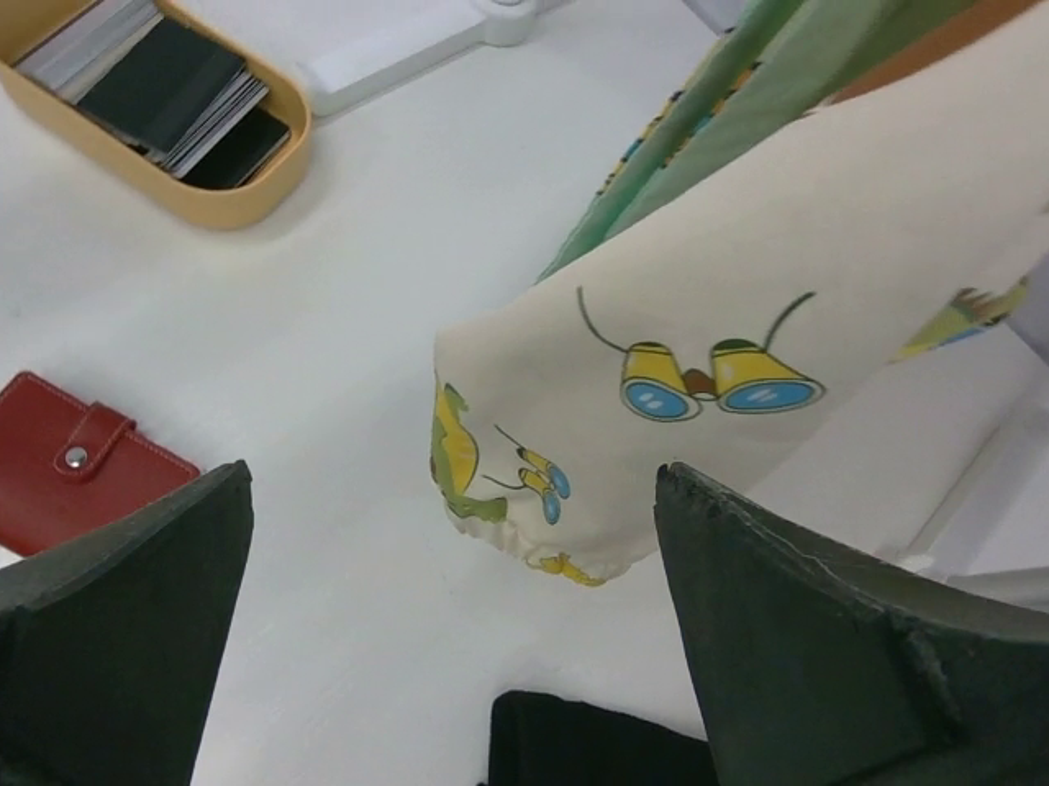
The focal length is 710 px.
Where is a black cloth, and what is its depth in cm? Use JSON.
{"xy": [566, 744], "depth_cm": 34.5}
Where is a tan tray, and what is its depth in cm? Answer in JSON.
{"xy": [238, 212], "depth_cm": 40.6}
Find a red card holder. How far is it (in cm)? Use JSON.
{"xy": [49, 470], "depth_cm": 33.6}
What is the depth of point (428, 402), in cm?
41.4
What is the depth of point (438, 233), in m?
0.456
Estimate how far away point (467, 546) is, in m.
0.390
